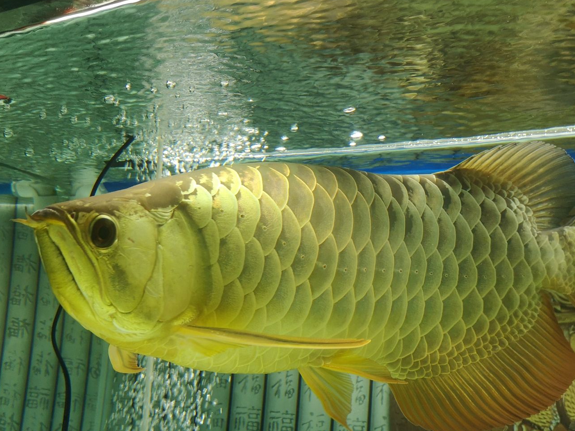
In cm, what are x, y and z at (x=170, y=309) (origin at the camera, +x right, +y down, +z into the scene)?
(-8, 6, 34)

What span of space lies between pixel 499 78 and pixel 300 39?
365 millimetres

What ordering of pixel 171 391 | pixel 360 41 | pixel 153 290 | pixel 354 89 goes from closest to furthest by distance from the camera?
pixel 153 290, pixel 360 41, pixel 354 89, pixel 171 391

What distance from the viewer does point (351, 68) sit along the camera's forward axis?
92cm

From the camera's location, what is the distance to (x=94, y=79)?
104 centimetres

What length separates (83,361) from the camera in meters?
1.95

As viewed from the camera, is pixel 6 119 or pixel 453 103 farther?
pixel 6 119

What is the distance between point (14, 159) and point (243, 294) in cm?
162

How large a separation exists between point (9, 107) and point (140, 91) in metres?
0.39

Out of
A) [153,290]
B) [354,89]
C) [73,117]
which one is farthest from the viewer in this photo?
[73,117]

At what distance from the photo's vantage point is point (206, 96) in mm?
1081

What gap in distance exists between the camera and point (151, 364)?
1.69 meters

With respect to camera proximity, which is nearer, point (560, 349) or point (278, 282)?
point (278, 282)

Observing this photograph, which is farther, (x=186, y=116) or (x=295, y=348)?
(x=186, y=116)

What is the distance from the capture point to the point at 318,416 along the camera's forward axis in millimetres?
1682

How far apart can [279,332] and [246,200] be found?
10 cm

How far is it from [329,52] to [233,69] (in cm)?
18

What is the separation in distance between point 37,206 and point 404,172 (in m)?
1.33

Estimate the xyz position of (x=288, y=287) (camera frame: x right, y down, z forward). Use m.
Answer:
(0.00, 0.05, 0.36)

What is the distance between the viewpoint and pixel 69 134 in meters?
1.42

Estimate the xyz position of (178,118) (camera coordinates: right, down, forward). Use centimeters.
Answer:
(-25, -22, 120)

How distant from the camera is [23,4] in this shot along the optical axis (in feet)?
2.19

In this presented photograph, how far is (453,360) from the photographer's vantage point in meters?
0.43
